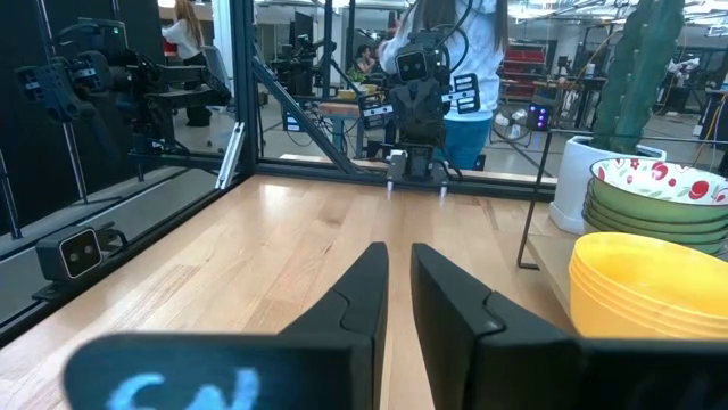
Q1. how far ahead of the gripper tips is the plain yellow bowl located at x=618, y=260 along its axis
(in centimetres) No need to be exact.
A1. 17

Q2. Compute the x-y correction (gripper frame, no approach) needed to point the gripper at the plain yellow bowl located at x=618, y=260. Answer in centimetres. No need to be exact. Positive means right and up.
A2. [+20, -10]

